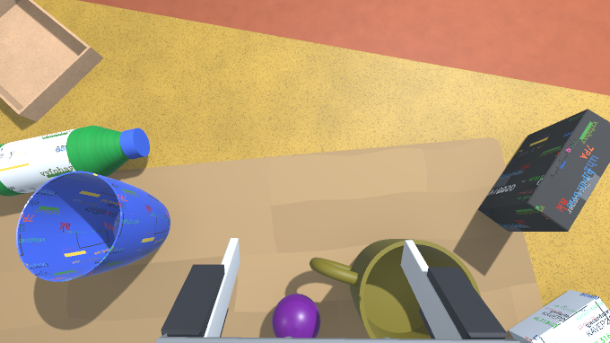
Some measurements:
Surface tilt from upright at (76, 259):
4 deg
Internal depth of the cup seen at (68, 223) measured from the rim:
9 cm
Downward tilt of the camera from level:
79 deg
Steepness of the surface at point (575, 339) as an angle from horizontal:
0 deg
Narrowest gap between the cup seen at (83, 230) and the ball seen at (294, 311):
12 cm
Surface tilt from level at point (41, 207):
89 deg
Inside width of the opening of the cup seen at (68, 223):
8 cm
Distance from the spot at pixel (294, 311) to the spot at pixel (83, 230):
21 cm
